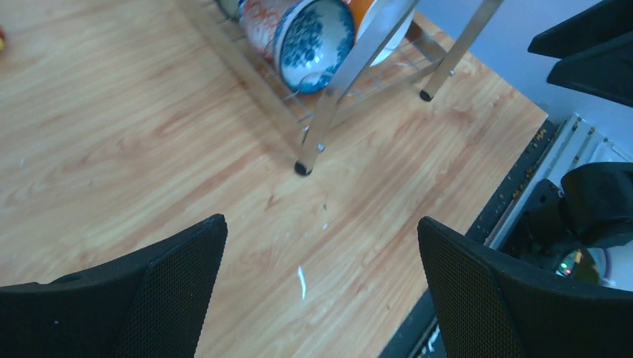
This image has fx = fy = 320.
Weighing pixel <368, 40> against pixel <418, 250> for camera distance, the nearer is pixel <368, 40>.
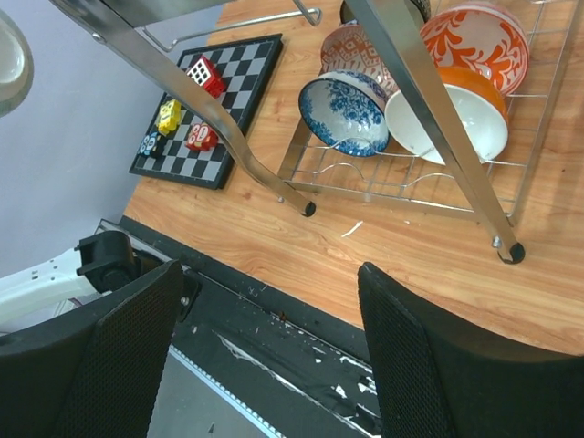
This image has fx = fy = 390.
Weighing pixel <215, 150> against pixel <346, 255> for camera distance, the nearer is pixel <346, 255>.
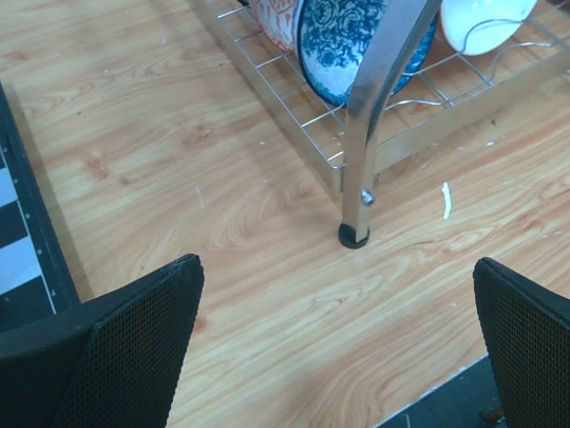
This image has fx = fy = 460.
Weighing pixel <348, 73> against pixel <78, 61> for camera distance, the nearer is pixel <348, 73>.
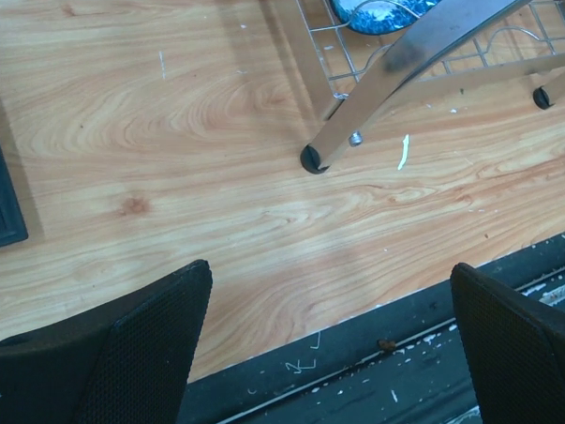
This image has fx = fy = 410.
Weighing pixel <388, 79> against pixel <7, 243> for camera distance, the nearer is pixel <388, 79>.
